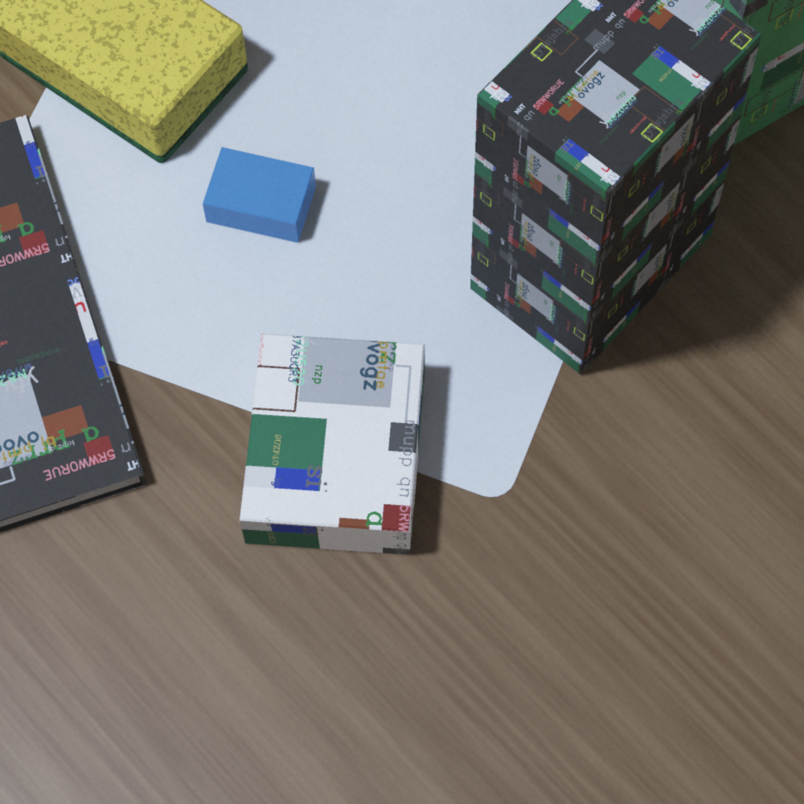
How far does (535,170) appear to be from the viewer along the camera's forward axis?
0.85 meters

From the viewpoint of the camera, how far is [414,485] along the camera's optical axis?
0.94m

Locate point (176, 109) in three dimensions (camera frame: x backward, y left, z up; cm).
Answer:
(-99.5, 10.3, 13.3)

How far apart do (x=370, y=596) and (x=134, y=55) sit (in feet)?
0.90

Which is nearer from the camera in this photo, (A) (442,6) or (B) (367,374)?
(B) (367,374)

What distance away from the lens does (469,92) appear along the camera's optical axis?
1.03 metres

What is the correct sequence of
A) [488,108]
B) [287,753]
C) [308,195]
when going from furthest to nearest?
[308,195] > [287,753] > [488,108]

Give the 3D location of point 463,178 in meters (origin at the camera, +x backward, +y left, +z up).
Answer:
(-1.014, -0.029, 0.104)

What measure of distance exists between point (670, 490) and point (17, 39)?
14.35 inches

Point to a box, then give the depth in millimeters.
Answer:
(334, 444), 929 millimeters

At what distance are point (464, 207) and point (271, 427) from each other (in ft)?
0.50

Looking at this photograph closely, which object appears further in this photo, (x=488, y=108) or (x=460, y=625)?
(x=460, y=625)

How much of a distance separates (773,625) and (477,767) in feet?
0.46

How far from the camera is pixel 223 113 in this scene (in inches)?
40.53

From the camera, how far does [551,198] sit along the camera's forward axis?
858 millimetres

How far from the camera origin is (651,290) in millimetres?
977

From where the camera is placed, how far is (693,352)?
0.98 m

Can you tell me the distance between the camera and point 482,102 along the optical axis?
0.84 metres
